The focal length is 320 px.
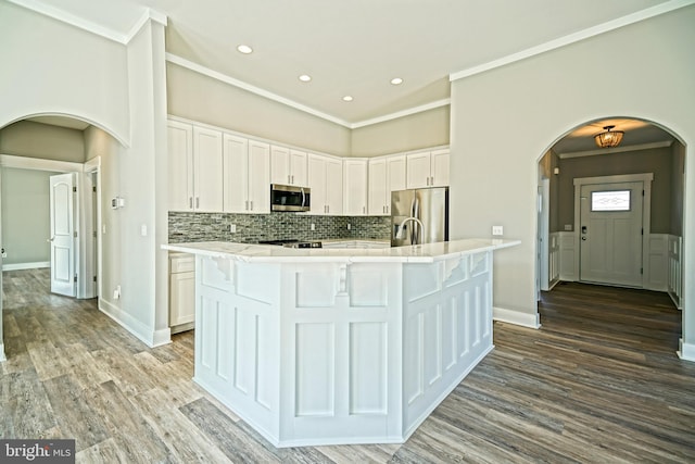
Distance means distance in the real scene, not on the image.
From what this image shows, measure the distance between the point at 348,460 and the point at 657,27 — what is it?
447 centimetres

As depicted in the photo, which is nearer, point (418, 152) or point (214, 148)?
point (214, 148)

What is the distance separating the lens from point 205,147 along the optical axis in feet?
12.6

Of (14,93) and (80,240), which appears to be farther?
(80,240)

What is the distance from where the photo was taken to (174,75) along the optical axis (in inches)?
153

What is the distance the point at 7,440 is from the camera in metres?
1.84

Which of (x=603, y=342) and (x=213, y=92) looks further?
(x=213, y=92)

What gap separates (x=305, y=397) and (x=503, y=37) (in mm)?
3927

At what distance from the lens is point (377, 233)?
6168 millimetres

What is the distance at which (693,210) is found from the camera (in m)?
2.86

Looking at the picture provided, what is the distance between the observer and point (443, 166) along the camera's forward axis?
4863 mm

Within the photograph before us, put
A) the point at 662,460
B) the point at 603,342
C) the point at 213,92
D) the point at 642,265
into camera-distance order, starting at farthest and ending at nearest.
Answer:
the point at 642,265 → the point at 213,92 → the point at 603,342 → the point at 662,460

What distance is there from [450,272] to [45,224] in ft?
32.9

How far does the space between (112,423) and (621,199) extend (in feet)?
27.7

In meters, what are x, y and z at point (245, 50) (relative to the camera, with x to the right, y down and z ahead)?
(-1.18, -2.11, 3.69)

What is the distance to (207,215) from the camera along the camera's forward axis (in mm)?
4203

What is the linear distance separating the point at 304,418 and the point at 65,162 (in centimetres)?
575

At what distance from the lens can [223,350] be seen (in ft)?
7.30

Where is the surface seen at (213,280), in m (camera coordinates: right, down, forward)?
(-0.98, 0.36, 2.31)

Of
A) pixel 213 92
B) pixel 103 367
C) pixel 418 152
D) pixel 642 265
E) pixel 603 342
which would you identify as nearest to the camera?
pixel 103 367

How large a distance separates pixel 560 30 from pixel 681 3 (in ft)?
2.94

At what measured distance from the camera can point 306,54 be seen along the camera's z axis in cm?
378

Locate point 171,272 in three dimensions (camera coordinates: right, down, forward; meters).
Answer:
(-1.92, 0.44, 3.45)
